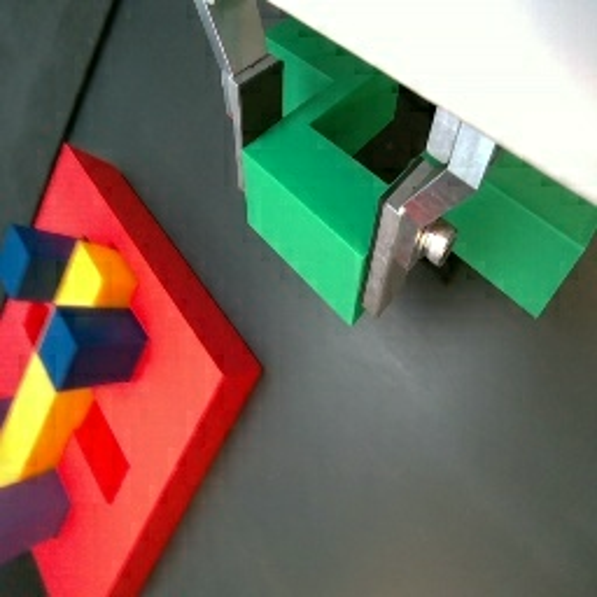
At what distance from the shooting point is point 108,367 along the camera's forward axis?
0.251 metres

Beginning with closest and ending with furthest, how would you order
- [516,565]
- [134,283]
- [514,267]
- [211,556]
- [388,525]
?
[514,267], [516,565], [388,525], [134,283], [211,556]

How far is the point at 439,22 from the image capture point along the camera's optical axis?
0.065m

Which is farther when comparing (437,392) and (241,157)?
(437,392)

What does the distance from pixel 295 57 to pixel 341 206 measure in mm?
89

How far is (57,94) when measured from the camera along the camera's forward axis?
0.391m

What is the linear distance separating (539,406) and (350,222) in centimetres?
15.4

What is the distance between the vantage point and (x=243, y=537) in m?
0.289

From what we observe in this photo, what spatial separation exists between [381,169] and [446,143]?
0.149 meters

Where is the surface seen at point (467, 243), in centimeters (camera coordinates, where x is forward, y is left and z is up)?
(16.2, -7.8, 1.9)

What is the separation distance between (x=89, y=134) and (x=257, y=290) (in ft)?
0.838

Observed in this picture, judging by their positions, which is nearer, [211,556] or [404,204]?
[404,204]

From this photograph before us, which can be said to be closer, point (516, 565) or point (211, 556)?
point (516, 565)

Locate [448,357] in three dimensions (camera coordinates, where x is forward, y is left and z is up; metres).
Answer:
(0.228, -0.099, -0.027)

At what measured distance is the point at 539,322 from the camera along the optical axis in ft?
0.679

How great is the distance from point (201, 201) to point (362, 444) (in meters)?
0.202

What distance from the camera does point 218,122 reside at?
0.317 m

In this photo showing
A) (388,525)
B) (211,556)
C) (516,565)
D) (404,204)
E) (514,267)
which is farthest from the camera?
(211,556)

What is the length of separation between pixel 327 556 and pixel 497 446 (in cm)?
12.8

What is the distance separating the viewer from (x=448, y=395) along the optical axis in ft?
0.745

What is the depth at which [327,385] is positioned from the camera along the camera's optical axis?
26.3 cm

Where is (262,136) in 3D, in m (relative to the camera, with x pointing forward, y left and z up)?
(0.156, 0.012, 0.053)

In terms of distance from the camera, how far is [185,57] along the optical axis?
33.7cm
